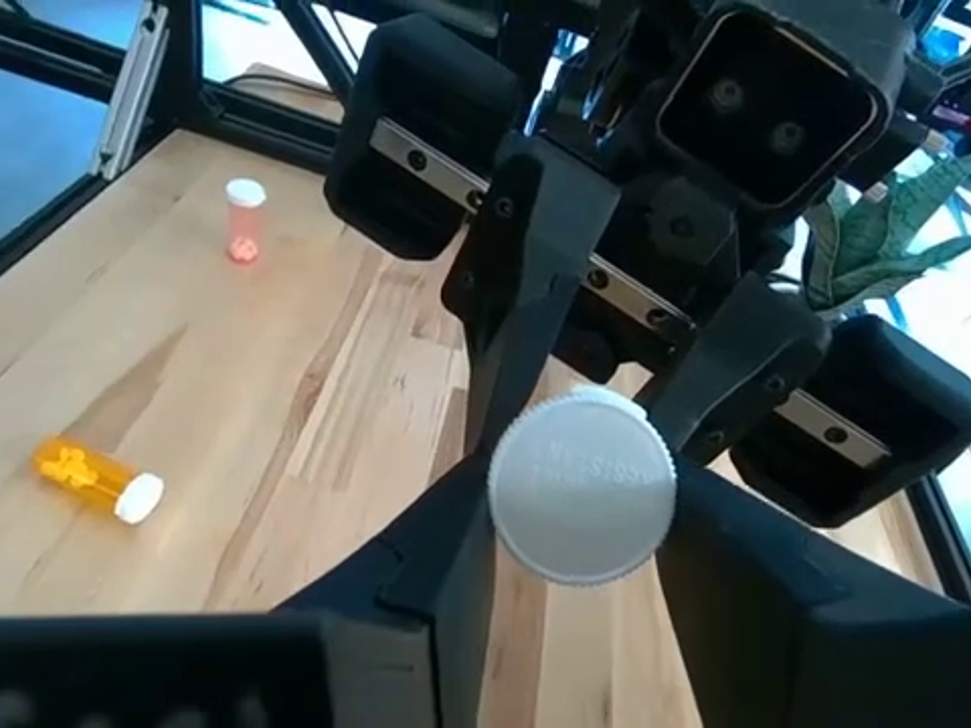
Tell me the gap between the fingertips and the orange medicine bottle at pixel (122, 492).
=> 13.2 inches
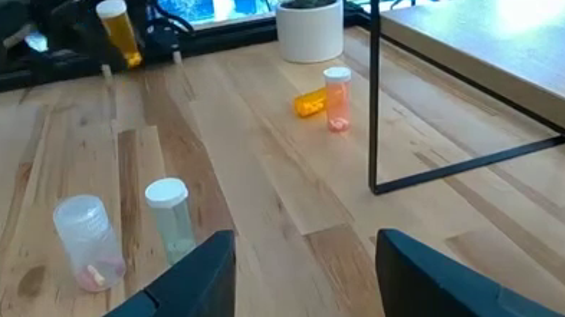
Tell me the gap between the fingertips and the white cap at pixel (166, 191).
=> 8.6 inches
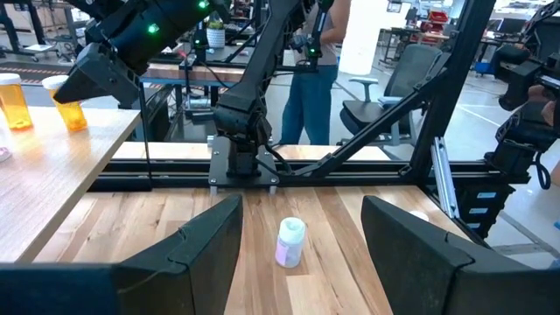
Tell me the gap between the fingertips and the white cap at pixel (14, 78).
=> 15.2 inches
